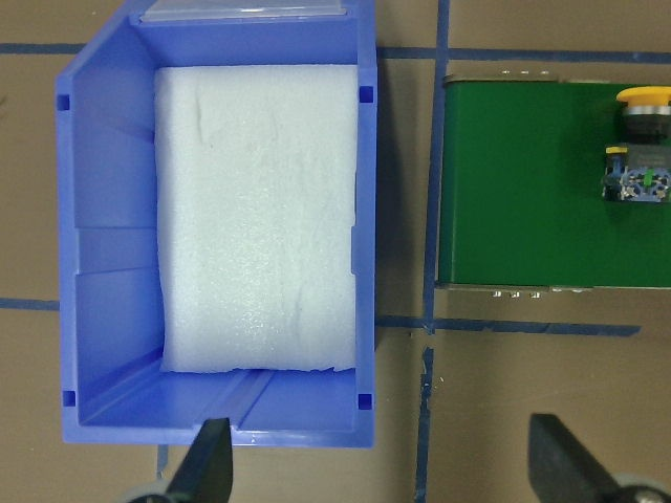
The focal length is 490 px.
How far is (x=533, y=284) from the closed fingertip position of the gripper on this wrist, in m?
0.24

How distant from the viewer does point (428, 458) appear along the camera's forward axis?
0.43m

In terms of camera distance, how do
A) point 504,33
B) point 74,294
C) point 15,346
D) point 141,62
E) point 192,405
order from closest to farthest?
point 74,294 → point 192,405 → point 141,62 → point 504,33 → point 15,346

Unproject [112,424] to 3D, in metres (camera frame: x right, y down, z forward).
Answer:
(-0.144, 0.110, 0.310)

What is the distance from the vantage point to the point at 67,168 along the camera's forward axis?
0.996 feet

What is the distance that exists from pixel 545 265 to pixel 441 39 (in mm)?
216

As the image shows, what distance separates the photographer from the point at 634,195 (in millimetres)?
342

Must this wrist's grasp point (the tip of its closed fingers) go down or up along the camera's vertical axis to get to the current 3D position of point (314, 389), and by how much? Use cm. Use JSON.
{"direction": "down", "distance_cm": 4.6}

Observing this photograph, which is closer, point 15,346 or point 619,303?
point 619,303

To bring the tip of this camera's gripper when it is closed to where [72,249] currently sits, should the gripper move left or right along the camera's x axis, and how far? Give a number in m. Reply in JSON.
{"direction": "left", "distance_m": 0.180}

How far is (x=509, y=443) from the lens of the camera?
0.43m

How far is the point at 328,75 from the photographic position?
1.308 feet

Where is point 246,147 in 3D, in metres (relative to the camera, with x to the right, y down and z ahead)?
(-0.076, -0.088, 0.402)

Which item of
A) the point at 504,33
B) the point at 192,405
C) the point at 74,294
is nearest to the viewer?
the point at 74,294

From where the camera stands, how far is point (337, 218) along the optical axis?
39.9 cm

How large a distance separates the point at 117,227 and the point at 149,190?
5.8cm

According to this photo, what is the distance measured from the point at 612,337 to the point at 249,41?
395mm

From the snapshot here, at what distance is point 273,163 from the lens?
40.1 centimetres

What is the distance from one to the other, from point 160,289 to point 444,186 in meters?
0.25

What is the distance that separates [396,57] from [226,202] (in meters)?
0.20

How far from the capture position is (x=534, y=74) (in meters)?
0.42

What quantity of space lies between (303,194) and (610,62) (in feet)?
0.94

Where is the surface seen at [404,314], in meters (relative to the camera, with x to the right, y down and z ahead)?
(0.058, 0.055, 0.431)

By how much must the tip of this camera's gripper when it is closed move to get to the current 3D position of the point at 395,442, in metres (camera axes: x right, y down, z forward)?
(0.039, 0.112, 0.275)

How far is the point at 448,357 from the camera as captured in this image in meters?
0.43

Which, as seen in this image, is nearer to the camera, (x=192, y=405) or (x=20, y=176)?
(x=192, y=405)
